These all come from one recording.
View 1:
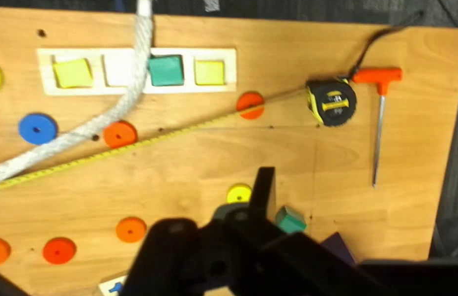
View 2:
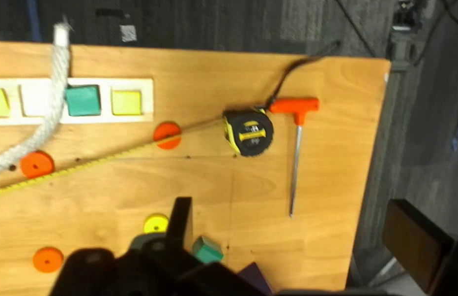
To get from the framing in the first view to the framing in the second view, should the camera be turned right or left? right
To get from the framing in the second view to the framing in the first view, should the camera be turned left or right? left
